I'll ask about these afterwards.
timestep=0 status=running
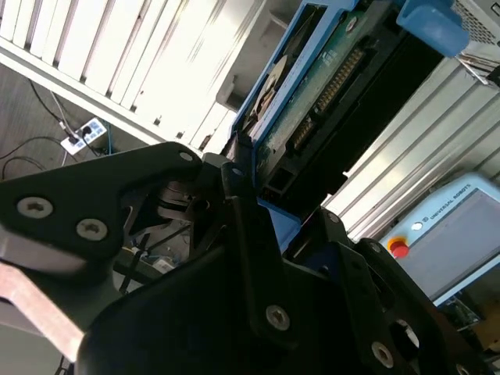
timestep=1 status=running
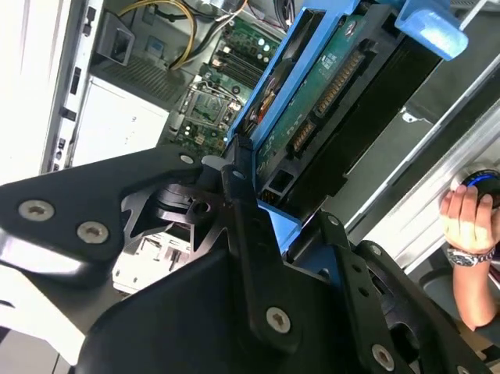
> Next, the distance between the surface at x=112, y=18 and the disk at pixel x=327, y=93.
23.9 cm
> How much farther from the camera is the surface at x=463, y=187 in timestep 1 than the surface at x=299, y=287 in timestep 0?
40.5 cm
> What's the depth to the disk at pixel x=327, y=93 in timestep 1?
11.1 cm
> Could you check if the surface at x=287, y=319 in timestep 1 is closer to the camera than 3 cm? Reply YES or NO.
NO
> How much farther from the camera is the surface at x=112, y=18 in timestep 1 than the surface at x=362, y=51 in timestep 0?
16.3 cm
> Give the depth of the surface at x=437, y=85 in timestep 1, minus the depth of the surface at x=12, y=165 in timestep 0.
-117.7 cm
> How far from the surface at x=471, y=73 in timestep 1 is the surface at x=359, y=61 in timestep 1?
26.9 cm
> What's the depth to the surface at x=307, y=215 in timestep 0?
13.0 cm
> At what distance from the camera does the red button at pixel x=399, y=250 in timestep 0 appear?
53.9 cm
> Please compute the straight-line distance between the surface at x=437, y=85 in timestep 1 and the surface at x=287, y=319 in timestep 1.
35.2 cm
